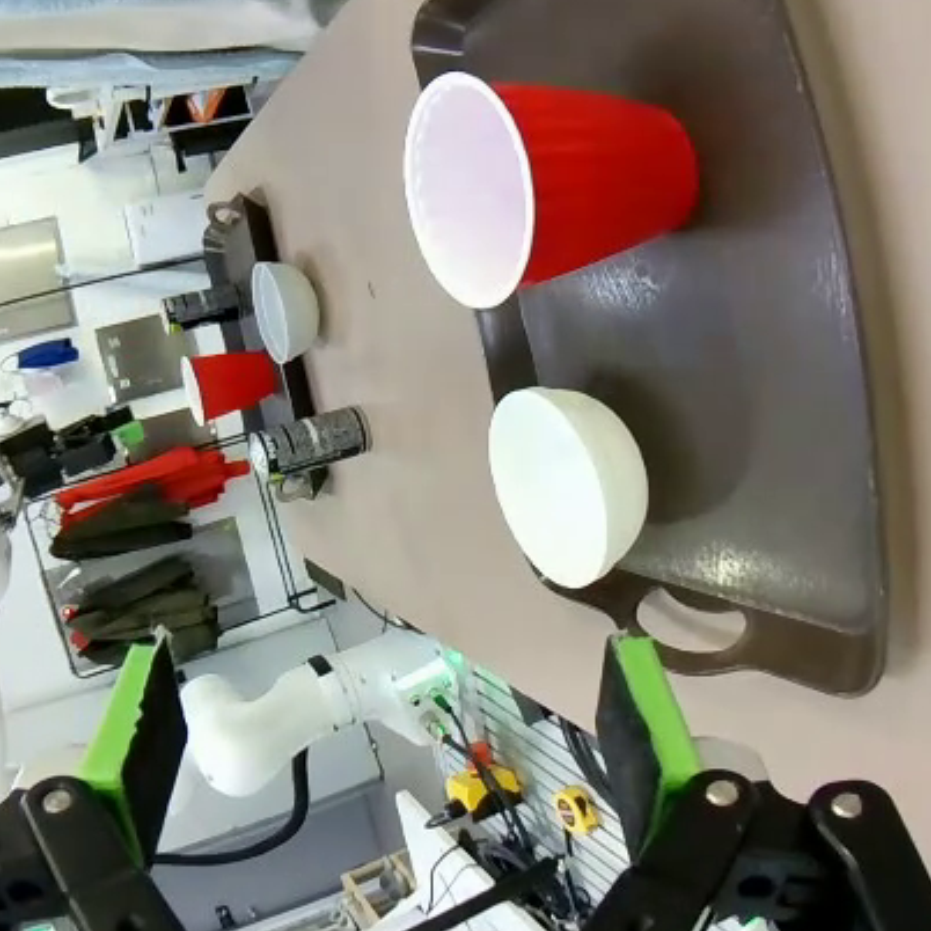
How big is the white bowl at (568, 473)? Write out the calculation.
Real span ≈ 10.4 cm
Opposite edges: (524, 389), (612, 565)
Apparent span = √((612 − 524)² + (565 − 389)²) = 197 px
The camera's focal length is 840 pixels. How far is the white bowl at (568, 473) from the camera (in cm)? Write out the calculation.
Distance from the camera = focal length × real span ÷ apparent span = 840 × 10.4 ÷ 197 = 44.3 cm
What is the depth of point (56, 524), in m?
4.155
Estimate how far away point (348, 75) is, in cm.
66.8
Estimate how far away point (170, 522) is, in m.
4.378
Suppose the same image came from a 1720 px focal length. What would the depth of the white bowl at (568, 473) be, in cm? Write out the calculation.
Distance from the camera = focal length × real span ÷ apparent span = 1720 × 10.4 ÷ 197 = 90.8 cm
